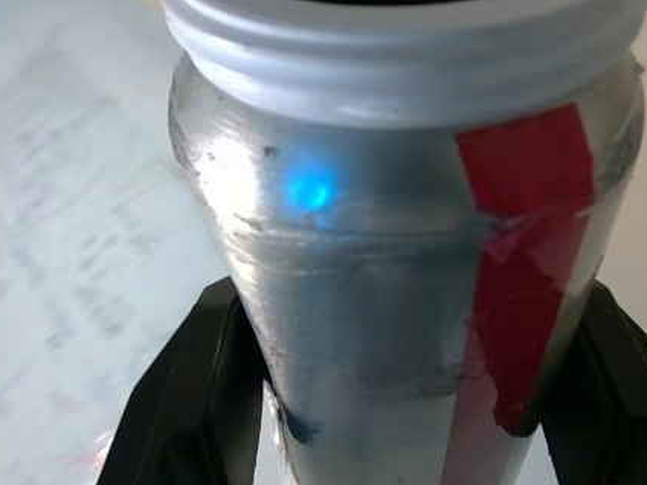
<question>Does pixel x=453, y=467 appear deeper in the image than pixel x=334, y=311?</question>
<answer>Yes.</answer>
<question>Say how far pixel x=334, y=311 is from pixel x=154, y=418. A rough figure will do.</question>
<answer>Around 0.03 metres.</answer>
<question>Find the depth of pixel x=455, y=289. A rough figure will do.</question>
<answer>Around 0.06 metres.</answer>
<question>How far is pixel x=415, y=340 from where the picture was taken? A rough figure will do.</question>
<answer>Around 0.07 metres.</answer>
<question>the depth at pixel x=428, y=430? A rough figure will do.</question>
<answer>Around 0.08 metres.</answer>
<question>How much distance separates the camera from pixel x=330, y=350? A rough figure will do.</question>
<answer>Around 0.07 metres.</answer>
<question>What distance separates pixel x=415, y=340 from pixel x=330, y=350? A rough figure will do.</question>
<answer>Around 0.01 metres.</answer>
